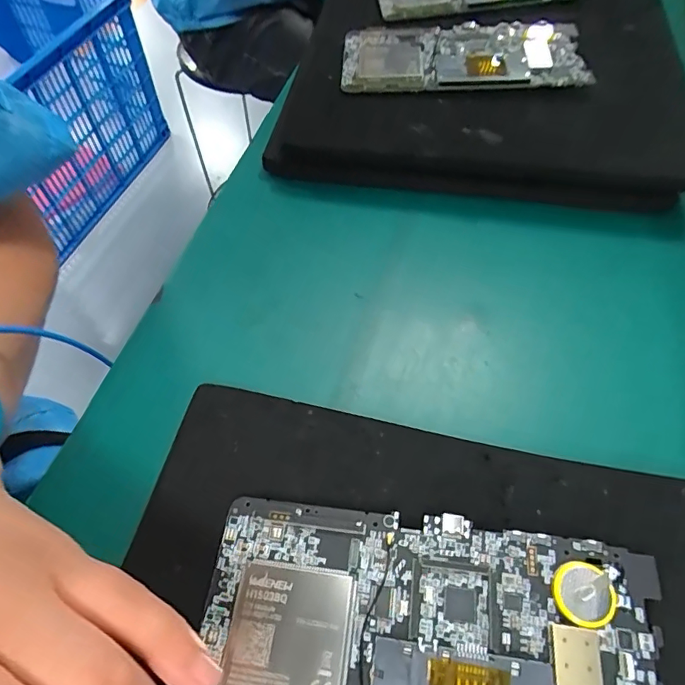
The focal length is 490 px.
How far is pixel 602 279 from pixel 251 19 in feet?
2.08

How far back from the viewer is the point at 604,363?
0.34 m

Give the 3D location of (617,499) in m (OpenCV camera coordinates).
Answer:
(0.107, 0.061, 0.189)

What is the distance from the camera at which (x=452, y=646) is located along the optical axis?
0.16 metres

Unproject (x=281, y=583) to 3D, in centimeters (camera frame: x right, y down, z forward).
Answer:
(-2.2, 8.7, 17.5)

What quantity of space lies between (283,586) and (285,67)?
0.70 meters

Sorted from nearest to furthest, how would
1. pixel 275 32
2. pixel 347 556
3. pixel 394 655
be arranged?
pixel 394 655 < pixel 347 556 < pixel 275 32

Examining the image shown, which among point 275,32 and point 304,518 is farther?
point 275,32

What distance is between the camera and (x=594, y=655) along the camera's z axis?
157 mm

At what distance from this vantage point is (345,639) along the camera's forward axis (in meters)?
0.17

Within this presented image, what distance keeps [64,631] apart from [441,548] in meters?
0.12

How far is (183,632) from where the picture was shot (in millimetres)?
145

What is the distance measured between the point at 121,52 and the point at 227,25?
0.54m

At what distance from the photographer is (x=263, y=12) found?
0.67 meters

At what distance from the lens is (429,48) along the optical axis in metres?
0.31

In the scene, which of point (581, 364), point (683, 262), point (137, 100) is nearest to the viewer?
point (683, 262)

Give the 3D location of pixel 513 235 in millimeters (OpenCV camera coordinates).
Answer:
(102, -63, 288)

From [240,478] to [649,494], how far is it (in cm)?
16.1

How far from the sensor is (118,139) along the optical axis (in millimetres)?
1195

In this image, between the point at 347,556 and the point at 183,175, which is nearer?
the point at 347,556

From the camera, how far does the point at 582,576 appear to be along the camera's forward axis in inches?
6.69

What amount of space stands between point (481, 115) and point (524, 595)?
0.807 feet

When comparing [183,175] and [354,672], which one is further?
[183,175]
